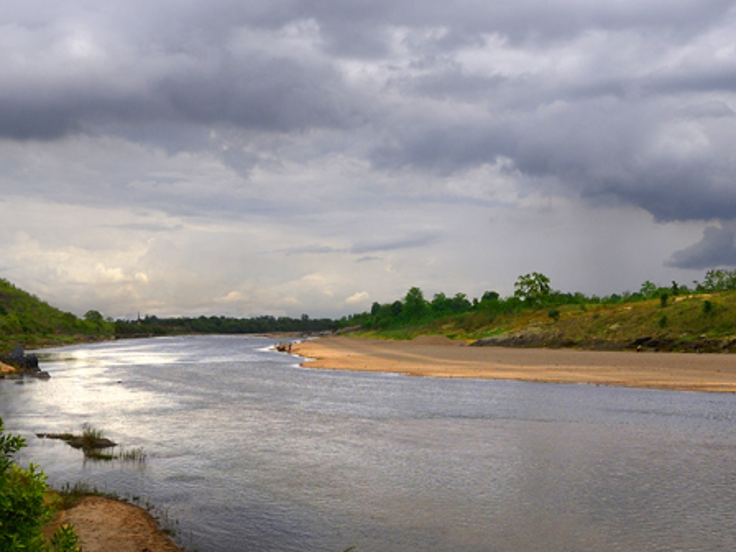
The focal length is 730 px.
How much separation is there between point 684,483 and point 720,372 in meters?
39.0

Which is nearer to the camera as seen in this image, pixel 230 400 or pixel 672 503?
pixel 672 503

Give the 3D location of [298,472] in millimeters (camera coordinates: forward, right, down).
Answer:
(23369, -2242, 6456)

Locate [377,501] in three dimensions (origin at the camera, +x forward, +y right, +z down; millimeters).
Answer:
(19389, 265, 6203)

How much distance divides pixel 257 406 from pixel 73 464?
1876 cm

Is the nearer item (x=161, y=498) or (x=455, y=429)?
(x=161, y=498)

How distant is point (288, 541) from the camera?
15.9 meters

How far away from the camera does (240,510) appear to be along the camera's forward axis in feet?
61.1

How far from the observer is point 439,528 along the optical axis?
55.4 ft

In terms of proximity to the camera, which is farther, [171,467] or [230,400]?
[230,400]

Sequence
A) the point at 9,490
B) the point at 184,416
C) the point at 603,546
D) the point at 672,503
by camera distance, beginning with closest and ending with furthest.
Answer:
the point at 9,490, the point at 603,546, the point at 672,503, the point at 184,416

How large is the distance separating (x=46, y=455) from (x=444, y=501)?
14.7 metres

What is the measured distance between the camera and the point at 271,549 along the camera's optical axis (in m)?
15.4

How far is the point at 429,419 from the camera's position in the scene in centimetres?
3637

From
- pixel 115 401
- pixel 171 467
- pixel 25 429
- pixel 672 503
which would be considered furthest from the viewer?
pixel 115 401

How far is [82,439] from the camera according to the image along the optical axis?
2828 cm

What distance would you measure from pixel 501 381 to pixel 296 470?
36.6m

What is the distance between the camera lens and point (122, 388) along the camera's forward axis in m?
55.3

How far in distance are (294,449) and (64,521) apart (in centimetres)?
1241

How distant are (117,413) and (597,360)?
50.4 m

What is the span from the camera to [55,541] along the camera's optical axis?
27.8 feet

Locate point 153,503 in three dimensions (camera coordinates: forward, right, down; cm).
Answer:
(1909, -564, 607)

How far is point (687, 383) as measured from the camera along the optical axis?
162ft
